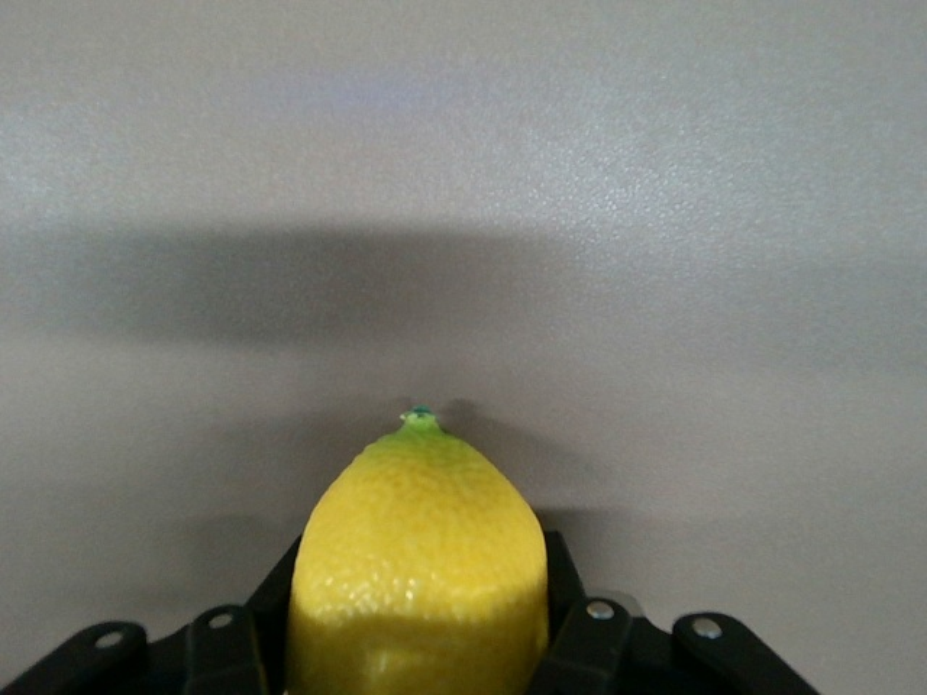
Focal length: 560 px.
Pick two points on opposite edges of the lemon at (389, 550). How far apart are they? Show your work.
Real size ≈ 5.4 cm
Edges: (299, 550), (543, 550)
Apparent size = 543 - 299 = 244 px
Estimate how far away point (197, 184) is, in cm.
13.9
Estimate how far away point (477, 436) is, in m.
0.150
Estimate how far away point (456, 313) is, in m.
0.143
